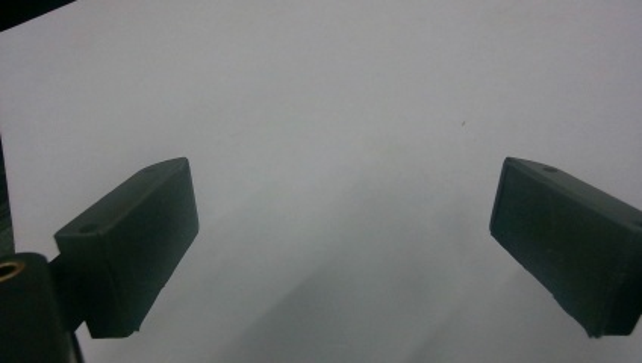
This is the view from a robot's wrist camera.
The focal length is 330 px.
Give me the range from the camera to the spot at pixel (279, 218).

0.139 meters

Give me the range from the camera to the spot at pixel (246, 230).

0.138 meters

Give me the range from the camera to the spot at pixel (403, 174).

0.144 meters

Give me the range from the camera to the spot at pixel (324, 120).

0.172 meters

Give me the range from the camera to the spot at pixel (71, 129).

0.201 meters

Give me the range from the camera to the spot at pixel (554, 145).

0.142 meters

